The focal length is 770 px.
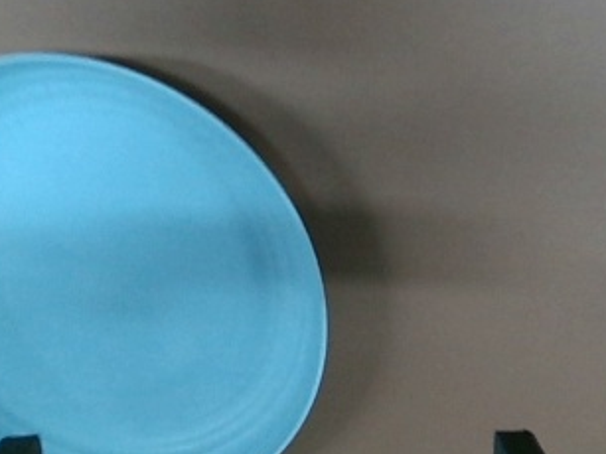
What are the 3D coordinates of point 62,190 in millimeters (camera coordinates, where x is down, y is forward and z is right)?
(-15, 314, -98)

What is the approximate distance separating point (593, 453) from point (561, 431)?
0.62 inches

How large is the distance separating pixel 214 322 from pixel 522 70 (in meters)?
0.159

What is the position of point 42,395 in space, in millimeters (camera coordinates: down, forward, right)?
(75, 353, -117)

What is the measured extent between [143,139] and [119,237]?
0.148 ft

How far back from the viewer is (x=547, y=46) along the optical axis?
0.836ft

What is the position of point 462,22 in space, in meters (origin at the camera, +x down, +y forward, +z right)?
(-0.071, 0.257, 0.055)

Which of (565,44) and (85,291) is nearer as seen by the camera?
(565,44)

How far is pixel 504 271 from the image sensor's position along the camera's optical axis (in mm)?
289

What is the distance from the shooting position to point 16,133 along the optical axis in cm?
30.8

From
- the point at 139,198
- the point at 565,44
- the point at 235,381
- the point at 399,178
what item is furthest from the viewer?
the point at 235,381

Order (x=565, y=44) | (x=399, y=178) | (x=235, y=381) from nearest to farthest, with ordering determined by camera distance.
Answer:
(x=565, y=44) → (x=399, y=178) → (x=235, y=381)

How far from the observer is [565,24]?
0.251 meters

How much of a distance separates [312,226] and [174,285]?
0.065 metres

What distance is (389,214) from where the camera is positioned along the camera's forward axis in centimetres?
29.0

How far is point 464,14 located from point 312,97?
0.062 m

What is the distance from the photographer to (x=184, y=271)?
1.037 feet

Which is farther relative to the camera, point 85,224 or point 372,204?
point 85,224

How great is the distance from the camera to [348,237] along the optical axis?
0.975 ft

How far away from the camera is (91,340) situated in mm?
338

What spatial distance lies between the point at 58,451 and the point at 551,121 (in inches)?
10.17

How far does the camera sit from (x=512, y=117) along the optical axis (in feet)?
0.874

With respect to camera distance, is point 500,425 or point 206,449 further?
point 206,449
